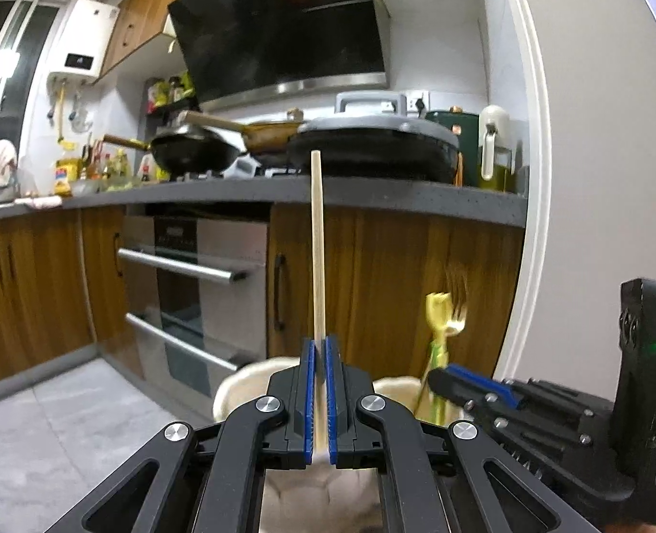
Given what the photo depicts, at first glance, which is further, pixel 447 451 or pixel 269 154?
pixel 269 154

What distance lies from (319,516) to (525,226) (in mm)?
406

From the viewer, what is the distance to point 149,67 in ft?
3.664

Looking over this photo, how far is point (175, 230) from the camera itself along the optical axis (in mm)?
659

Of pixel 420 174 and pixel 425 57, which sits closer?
pixel 420 174

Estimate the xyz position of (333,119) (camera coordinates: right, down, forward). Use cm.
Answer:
(0.9, -23.4, 43.0)

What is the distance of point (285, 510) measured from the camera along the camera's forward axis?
109 millimetres

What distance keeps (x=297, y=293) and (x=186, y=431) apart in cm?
48.2

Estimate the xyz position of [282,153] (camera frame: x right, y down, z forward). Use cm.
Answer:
(-12.1, -30.0, 74.2)

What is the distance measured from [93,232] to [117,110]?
88.7 cm

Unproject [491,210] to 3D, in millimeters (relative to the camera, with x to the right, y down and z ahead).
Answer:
(226, -78, 360)

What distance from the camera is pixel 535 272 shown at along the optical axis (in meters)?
0.283

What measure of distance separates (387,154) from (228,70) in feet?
3.413

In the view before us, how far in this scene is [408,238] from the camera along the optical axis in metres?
0.443

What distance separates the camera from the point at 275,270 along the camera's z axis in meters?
0.537

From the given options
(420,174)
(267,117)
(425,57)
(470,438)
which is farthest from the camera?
(267,117)

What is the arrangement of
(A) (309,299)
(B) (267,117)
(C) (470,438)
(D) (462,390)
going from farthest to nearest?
(B) (267,117)
(A) (309,299)
(D) (462,390)
(C) (470,438)

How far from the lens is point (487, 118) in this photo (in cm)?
37.7

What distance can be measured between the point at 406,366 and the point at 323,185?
333 mm

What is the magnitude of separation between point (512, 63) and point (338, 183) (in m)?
0.419

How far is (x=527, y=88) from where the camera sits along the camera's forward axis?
0.902 ft

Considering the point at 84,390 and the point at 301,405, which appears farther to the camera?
the point at 84,390

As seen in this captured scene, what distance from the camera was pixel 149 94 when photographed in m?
1.183
